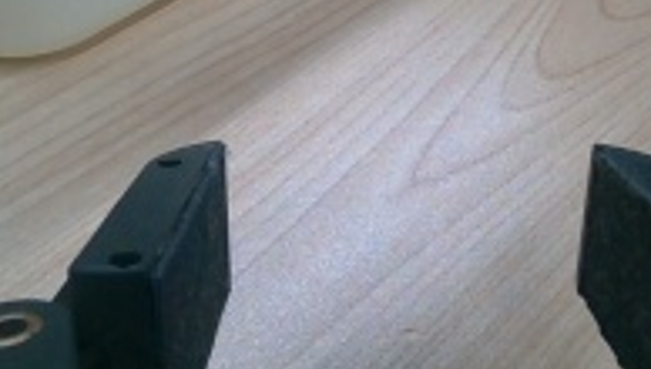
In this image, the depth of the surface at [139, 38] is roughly 17.6 centimetres.
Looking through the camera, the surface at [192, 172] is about 8.9 centimetres away.
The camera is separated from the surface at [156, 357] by 7.0 centimetres.
